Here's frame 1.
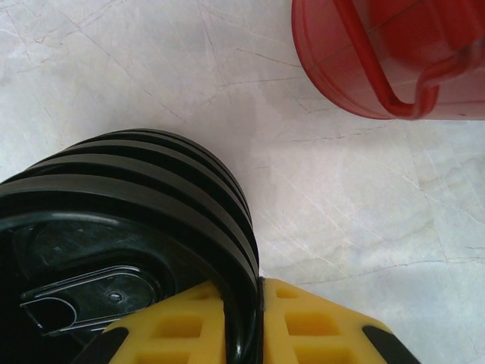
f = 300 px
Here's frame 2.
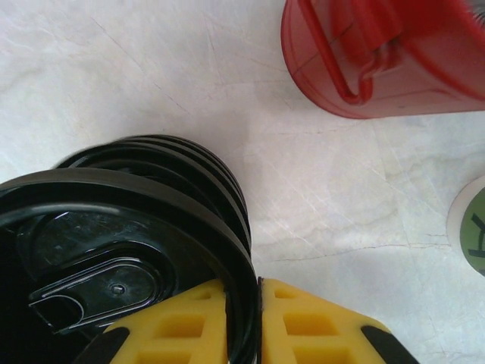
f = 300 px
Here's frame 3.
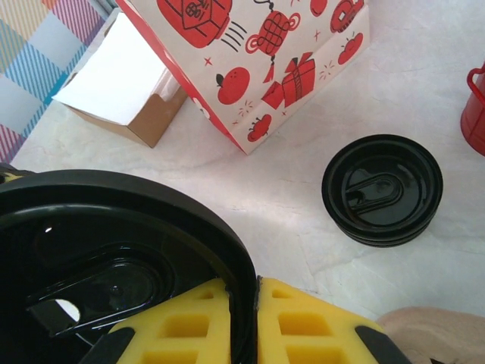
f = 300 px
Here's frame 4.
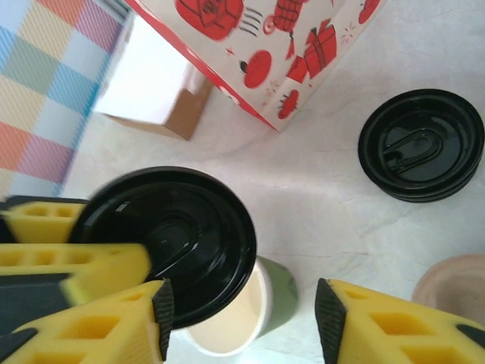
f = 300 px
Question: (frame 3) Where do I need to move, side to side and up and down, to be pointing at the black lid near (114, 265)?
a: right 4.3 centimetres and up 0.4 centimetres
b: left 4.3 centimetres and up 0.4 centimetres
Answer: b

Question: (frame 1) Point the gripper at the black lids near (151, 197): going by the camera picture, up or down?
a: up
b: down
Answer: a

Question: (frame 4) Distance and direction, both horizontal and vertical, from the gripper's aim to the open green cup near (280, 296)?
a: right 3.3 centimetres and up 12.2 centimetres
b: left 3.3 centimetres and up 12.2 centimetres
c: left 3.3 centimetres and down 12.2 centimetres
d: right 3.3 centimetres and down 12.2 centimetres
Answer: d

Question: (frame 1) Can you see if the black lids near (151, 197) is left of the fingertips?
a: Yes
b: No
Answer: a

